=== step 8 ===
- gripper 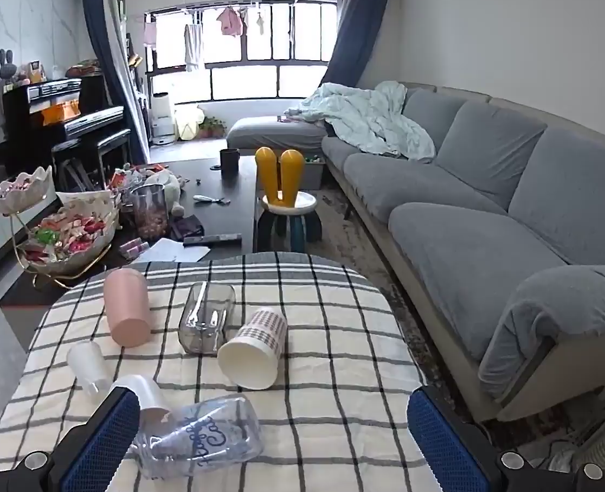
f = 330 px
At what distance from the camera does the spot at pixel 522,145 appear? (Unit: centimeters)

126.8 cm.

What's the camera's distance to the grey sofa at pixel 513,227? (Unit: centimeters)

113.1 cm.

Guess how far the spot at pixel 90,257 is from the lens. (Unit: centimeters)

65.7 cm.

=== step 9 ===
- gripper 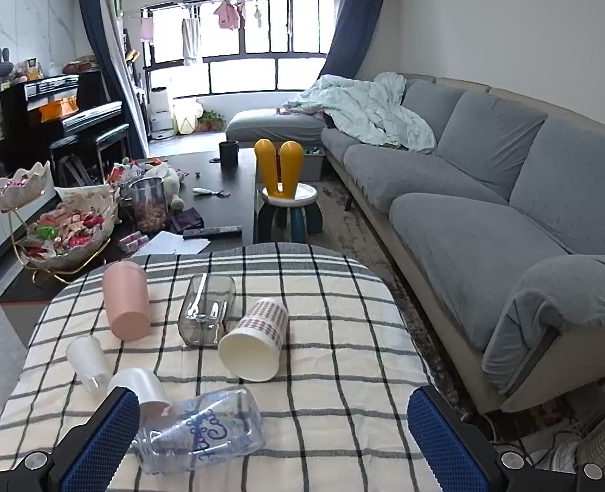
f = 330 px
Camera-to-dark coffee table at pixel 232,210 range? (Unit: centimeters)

101.2 cm.

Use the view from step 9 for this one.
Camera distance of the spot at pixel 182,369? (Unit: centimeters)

37.8 cm.

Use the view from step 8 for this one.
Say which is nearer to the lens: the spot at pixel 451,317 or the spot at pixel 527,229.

The spot at pixel 451,317.

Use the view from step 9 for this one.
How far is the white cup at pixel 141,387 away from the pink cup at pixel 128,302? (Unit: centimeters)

15.2 cm.

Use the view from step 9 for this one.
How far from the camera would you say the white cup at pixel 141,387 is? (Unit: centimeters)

28.4 cm.

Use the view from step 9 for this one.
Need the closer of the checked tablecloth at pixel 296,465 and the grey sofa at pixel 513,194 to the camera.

The checked tablecloth.

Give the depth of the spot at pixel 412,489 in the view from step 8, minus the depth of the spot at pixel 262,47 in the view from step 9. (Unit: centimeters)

-390.2 cm.

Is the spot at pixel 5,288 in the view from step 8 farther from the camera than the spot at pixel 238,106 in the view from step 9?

No.

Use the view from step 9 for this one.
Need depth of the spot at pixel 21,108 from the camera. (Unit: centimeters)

159.9 cm.

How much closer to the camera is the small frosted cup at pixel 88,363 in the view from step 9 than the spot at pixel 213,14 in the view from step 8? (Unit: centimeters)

328.7 cm.

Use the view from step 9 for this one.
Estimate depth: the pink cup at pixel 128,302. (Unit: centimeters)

40.0 cm.

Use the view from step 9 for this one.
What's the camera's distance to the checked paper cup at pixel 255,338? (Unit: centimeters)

34.7 cm.

